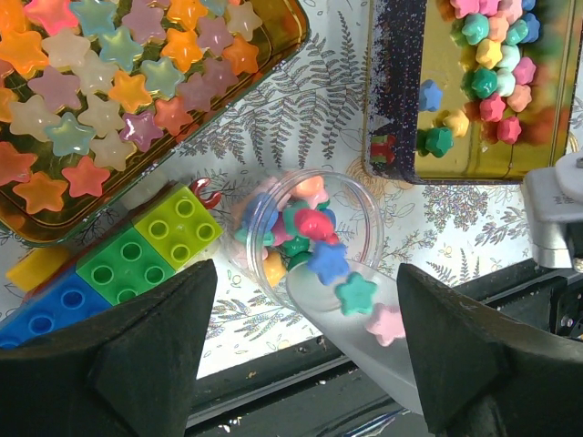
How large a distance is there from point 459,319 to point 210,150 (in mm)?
191

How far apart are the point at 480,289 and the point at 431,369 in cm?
33.4

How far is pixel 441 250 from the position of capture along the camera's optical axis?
34.7 centimetres

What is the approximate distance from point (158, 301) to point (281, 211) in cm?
12.9

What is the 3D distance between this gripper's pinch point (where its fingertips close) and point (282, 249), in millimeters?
84

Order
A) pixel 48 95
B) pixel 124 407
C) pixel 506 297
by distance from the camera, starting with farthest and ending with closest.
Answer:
1. pixel 506 297
2. pixel 48 95
3. pixel 124 407

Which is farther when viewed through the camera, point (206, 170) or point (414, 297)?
point (206, 170)

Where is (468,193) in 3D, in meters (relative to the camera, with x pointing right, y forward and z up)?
(0.162, 0.350, 0.023)

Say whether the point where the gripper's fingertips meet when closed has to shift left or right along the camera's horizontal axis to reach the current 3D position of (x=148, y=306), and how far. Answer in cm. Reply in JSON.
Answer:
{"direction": "left", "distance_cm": 4.0}

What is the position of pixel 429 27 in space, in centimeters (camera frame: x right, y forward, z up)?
(10.7, 29.6, 14.7)

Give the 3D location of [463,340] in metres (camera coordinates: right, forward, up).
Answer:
(0.038, 0.084, -0.027)

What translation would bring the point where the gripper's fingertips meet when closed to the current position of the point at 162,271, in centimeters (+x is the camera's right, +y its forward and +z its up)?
(-6.8, 4.5, -0.6)

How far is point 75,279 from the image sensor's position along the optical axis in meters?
0.179

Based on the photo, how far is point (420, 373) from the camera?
0.118 meters

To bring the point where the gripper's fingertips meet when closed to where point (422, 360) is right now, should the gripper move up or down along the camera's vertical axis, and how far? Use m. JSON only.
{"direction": "down", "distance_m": 0.023}

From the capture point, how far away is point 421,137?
0.314 meters

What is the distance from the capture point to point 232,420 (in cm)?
28.1

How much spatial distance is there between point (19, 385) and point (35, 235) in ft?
0.524

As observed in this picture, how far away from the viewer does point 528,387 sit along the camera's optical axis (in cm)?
5.9

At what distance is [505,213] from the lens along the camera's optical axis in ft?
1.240

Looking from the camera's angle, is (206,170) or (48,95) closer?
(48,95)

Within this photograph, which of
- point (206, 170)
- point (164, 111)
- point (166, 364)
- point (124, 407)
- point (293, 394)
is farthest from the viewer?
point (293, 394)

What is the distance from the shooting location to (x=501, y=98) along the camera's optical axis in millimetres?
335

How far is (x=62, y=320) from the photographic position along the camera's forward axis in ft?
0.585

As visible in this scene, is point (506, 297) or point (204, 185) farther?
point (506, 297)

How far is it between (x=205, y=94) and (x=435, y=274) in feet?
0.819

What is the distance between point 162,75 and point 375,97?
0.143 meters
